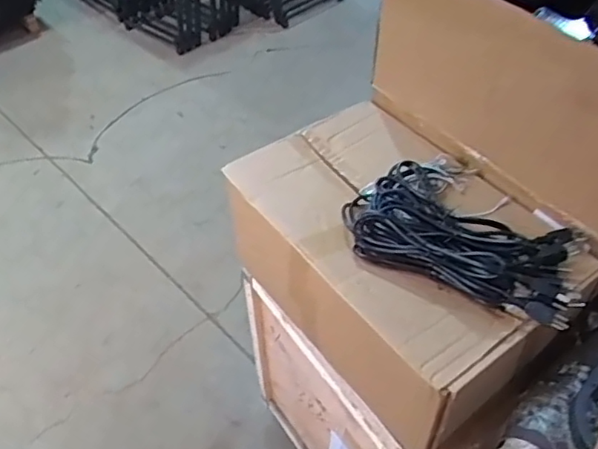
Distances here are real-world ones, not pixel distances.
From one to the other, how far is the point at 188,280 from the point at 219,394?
48.2 cm

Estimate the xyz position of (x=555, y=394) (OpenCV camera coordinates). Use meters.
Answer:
(0.338, 0.224, 0.776)

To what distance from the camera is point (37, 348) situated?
1.870 metres

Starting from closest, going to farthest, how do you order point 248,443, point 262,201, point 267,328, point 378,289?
point 378,289, point 262,201, point 267,328, point 248,443

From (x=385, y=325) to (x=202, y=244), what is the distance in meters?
1.475

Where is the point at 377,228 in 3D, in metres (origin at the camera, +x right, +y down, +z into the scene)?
(0.117, 0.006, 0.881)

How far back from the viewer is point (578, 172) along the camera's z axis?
828 millimetres

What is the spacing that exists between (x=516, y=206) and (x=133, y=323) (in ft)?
4.736

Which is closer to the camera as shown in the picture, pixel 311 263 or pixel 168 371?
pixel 311 263

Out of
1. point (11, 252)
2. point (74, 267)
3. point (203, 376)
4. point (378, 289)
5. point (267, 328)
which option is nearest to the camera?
point (378, 289)

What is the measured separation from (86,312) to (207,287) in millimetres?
416

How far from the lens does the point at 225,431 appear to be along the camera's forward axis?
5.466 ft

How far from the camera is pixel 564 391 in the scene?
30.53 inches

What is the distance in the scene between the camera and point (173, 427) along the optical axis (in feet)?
5.680

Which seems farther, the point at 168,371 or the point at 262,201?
the point at 168,371

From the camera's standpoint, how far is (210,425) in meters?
1.697

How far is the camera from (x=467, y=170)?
0.981m

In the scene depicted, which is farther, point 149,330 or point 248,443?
point 149,330

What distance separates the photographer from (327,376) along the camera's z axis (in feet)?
3.466

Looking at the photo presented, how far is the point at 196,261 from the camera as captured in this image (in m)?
2.160

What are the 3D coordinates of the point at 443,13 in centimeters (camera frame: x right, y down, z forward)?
(22.6, -33.0, 92.4)

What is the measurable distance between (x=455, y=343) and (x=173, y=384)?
4.214ft

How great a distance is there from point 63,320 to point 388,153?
1372 mm
